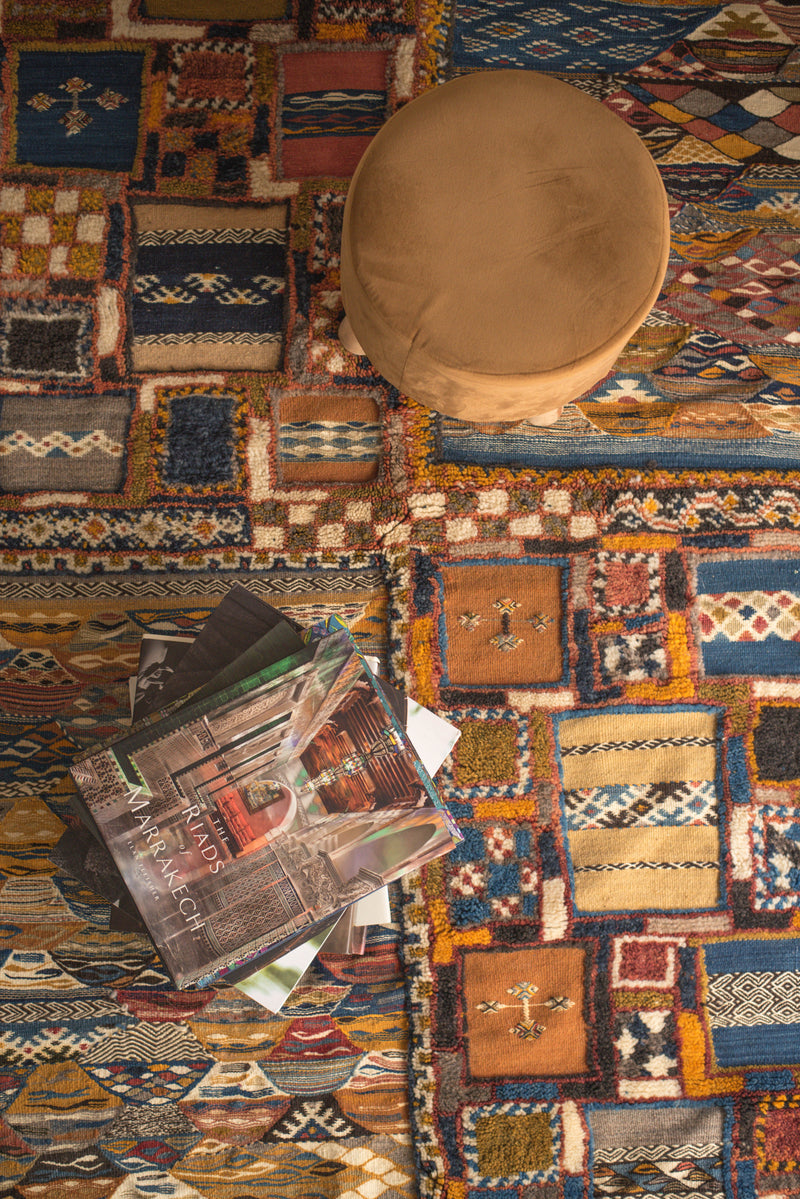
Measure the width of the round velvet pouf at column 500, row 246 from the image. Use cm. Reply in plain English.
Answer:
Close to 35.0 centimetres.
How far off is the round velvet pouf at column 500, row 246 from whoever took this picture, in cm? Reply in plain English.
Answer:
Around 102.6 centimetres.
